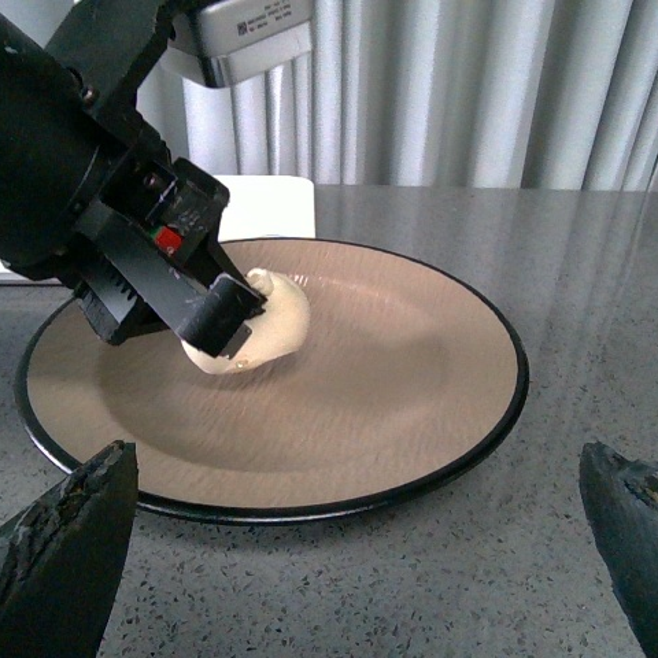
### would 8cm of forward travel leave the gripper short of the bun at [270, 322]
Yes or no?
Yes.

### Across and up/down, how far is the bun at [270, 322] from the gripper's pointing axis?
The gripper should go 2.1cm left and 4.1cm down.

